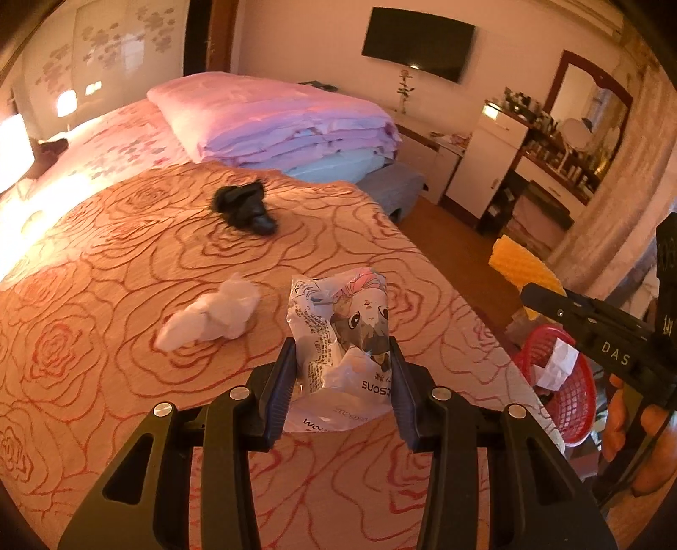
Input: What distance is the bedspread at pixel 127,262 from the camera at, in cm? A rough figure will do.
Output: 19 cm
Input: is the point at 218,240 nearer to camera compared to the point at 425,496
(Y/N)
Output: N
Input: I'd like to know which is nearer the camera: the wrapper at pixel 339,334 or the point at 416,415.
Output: the point at 416,415
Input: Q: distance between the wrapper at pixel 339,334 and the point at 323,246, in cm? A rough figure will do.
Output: 16 cm
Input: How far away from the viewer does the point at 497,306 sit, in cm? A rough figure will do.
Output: 110 cm
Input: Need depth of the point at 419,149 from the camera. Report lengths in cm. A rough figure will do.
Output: 146 cm
